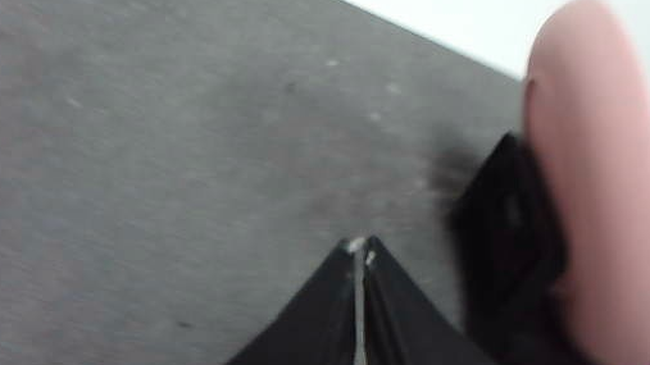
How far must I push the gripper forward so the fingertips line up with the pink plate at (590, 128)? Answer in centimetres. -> It's 13.0 cm.
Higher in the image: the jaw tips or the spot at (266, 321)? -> The jaw tips are higher in the image.
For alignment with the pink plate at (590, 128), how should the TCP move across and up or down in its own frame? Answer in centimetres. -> The gripper should go 9.8 cm to the right and 2.2 cm down.
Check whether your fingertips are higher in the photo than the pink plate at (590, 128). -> No.
